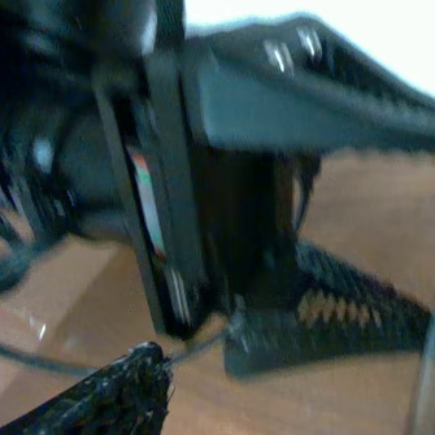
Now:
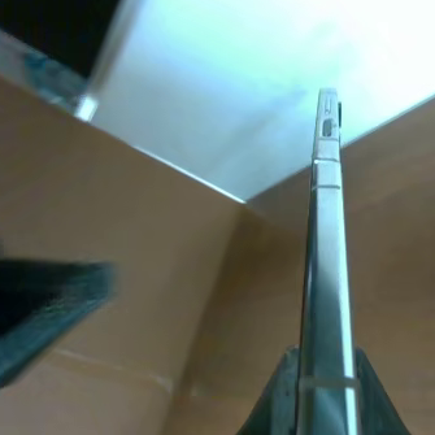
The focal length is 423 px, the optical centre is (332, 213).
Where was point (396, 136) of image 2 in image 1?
hidden
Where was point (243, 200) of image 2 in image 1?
hidden
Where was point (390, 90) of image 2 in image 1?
hidden
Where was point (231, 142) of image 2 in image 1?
hidden
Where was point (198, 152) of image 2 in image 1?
hidden
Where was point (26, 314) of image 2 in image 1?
moved
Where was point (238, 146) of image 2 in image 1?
hidden
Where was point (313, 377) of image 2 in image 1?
on the gripper
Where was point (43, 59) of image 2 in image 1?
out of view
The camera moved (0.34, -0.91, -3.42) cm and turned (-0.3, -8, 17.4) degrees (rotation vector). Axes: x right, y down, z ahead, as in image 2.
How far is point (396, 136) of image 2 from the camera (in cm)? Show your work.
Same point in image 1: hidden, so can't triangulate
Depth: about 61.0 cm
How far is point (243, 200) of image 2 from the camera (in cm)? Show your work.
Same point in image 1: hidden, so can't triangulate
Depth: about 98.5 cm
